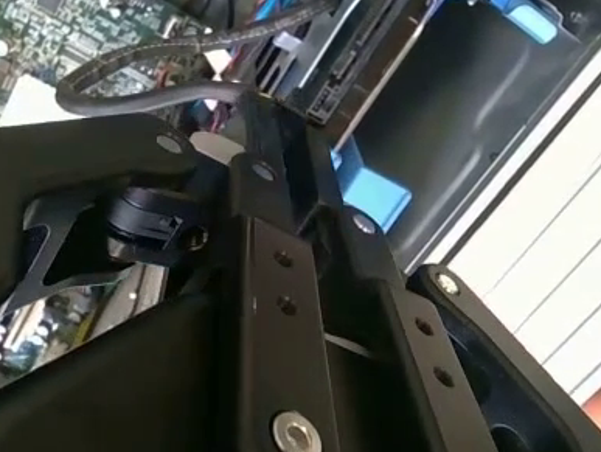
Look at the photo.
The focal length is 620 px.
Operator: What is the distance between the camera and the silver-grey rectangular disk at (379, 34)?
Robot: 19.8 centimeters
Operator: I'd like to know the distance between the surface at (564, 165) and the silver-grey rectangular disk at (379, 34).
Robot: 24.0 centimeters
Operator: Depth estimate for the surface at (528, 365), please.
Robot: 10.7 centimeters
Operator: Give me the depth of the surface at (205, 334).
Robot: 8.5 centimeters
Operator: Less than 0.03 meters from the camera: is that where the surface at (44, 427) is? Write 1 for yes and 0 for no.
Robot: 0
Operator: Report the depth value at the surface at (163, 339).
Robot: 8.0 centimeters
